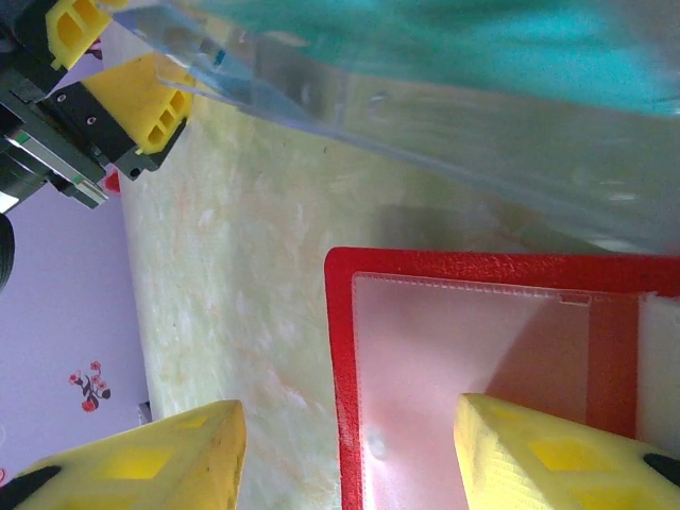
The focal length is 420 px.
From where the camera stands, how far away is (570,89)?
75 millimetres

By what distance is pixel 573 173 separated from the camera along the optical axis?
0.077 meters

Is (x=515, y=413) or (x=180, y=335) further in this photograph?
(x=180, y=335)

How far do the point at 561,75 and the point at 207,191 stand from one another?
0.202m

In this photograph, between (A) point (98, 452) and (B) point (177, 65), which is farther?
(B) point (177, 65)

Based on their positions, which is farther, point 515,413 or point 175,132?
point 175,132

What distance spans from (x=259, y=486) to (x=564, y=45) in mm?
251

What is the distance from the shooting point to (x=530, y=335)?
3.22 inches

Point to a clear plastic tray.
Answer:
[425, 117]

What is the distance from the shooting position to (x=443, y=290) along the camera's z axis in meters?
0.092

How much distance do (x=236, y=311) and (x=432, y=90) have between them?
167 mm

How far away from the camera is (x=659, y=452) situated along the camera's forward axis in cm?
6.5

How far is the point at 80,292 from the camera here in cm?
53.7

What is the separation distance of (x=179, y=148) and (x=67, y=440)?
497mm

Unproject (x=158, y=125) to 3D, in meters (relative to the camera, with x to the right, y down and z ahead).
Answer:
(-0.102, -0.072, 0.227)

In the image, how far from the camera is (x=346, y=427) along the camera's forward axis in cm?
12.0

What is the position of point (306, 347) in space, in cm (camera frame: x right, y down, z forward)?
(-1.5, 3.8, 16.9)

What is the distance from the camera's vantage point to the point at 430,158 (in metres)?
0.104
